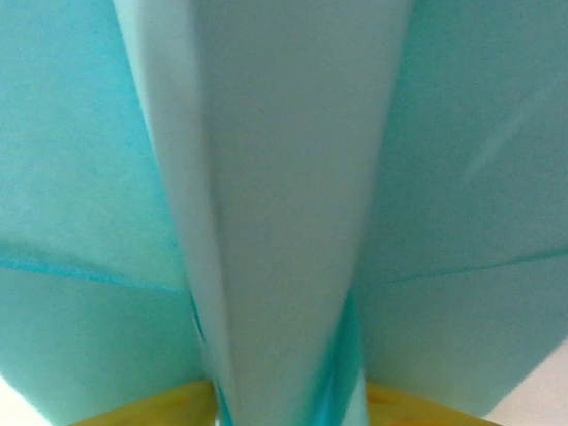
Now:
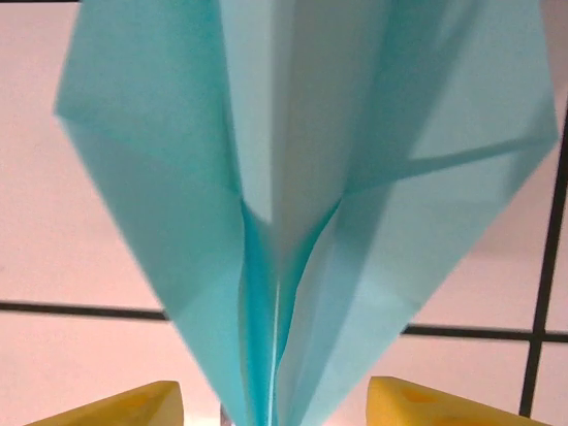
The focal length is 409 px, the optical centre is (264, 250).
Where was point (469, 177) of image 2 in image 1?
[541, 288]
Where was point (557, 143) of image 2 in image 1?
out of view
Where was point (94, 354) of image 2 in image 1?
out of view
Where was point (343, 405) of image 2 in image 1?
out of view
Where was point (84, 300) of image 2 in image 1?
out of view
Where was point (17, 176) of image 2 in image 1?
out of view
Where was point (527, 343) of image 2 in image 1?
out of view
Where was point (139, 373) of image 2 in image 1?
out of view
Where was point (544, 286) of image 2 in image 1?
out of view
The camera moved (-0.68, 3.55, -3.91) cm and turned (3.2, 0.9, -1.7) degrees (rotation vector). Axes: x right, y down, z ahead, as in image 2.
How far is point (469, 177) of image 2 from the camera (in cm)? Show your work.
Match in image 1: (541, 288)
Lens distortion: small
Without the rotation = (541, 288) rotated by (-3.2, -0.9, 1.7) degrees = (532, 319)
Disparity in y = 319 - 177 = 142 px
Pixels from centre = 319 - 250 = 69 px
Depth = (focal length · move down - pixels from centre · move ahead) / disparity = (409 · 3.55 - 69 · (-3.91)) / 142 = (1451.95 - (-269.79)) / 142 = 1721.74 / 142 = 12.1 cm
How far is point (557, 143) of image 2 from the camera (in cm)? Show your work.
Match in image 1: out of view, so can't triangulate
Estimated depth ≈ 11.7 cm
